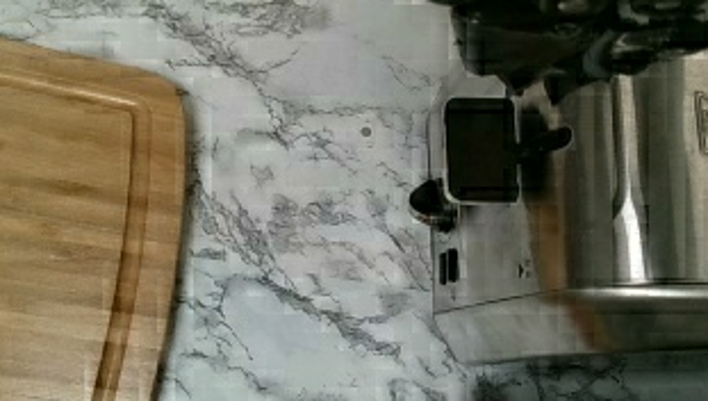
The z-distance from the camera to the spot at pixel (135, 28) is 399 millimeters.
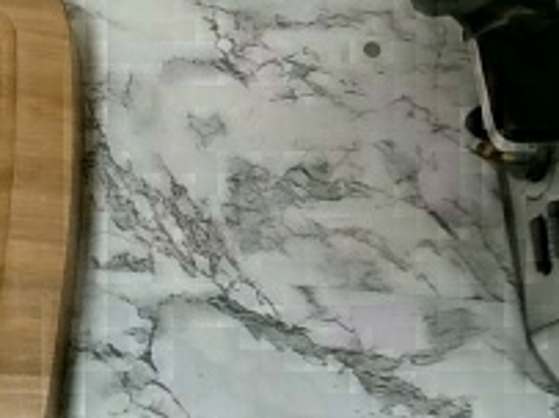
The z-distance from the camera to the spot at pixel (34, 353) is 238 millimeters.
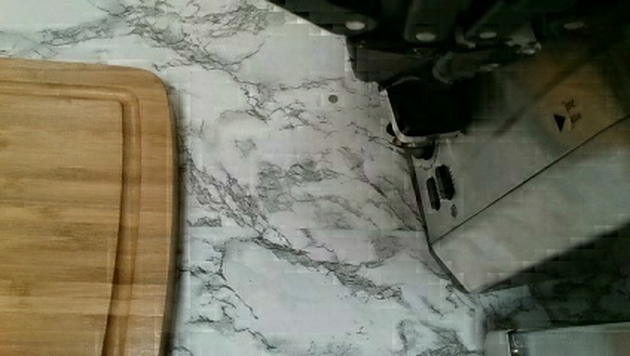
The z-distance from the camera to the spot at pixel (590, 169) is 129 millimeters.
